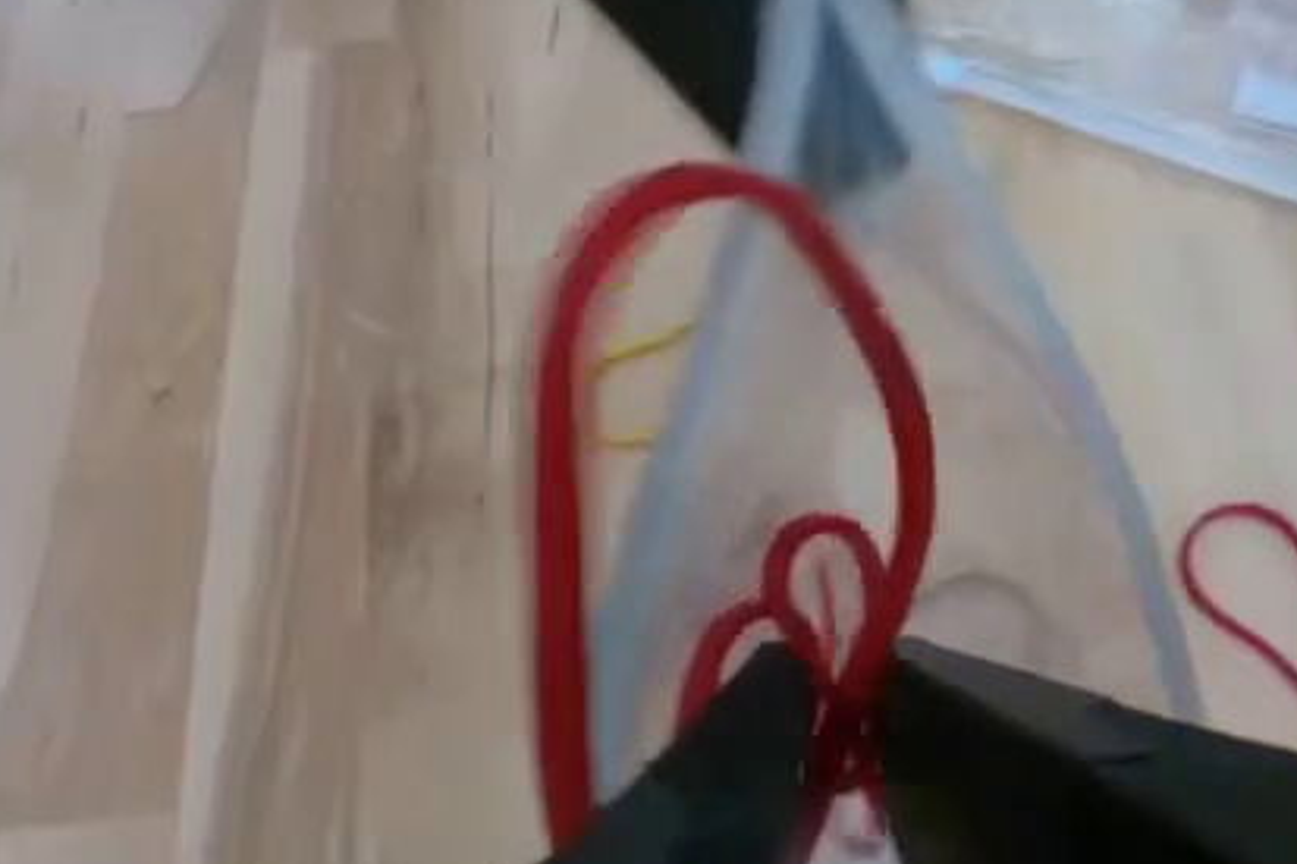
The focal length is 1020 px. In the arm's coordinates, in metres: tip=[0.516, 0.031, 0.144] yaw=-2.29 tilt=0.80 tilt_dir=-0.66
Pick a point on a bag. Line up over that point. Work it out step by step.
Bag: pixel (1242, 51)
Where the gripper would land: (820, 841)
Gap right in the image ≈ 0.145 m
Gap up in the image ≈ 0.243 m
Image right, in the arm's axes = (cos(yaw), sin(yaw)) = (cos(-2.29), sin(-2.29)) = (-0.659, -0.752)
Image up, in the arm's axes = (-sin(yaw), cos(yaw)) = (0.752, -0.659)
Move = gap right × image right + gap up × image up = 0.145 × (-0.659, -0.752) + 0.243 × (0.752, -0.659) = (0.087, -0.269) m
Target = tip + move = (0.516, 0.031) + (0.087, -0.269) = (0.603, -0.238) m
Length of the move = √(0.087² + (-0.269)²) = 0.283 m
Already lined up (within 0.02 m)? 0.283 ≥ 0.02, so no
